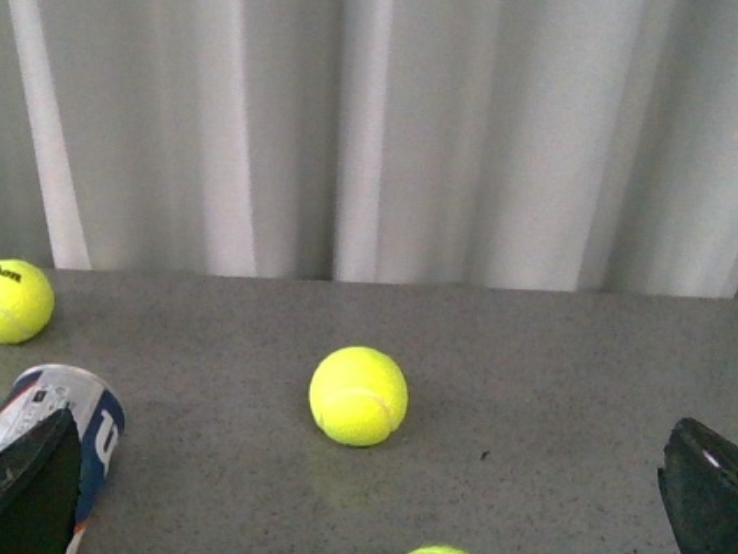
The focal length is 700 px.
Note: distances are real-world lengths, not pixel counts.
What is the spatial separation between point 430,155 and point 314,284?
0.166 m

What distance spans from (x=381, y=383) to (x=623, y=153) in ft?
1.178

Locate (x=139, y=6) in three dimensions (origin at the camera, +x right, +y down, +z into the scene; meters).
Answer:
(-0.194, -0.229, 0.572)

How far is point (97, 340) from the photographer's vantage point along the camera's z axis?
1.886 feet

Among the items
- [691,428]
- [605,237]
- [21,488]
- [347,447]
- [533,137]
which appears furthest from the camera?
[605,237]

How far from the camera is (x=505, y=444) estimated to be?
1.664 ft

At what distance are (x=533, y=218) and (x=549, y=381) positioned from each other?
0.170m

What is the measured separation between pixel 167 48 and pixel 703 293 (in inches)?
22.55

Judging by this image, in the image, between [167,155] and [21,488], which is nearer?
[21,488]

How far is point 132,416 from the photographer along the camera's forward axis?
49.7 centimetres

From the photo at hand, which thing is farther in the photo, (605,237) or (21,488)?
(605,237)

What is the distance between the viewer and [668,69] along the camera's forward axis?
0.643 m

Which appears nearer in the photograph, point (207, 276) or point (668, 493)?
point (668, 493)

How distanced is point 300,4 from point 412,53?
0.100m

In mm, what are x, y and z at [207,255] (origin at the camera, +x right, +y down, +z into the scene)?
(-163, -22, 692)

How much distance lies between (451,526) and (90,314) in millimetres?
367

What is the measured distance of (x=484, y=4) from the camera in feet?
1.898

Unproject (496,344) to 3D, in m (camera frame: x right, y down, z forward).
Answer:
(0.109, 0.058, 0.619)

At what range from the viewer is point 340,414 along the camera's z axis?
46.2 cm

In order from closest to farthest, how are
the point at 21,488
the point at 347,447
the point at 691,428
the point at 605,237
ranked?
the point at 21,488, the point at 691,428, the point at 347,447, the point at 605,237

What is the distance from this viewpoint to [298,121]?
0.619 metres

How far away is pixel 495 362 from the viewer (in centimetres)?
59.5

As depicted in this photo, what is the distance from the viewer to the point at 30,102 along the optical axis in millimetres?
569
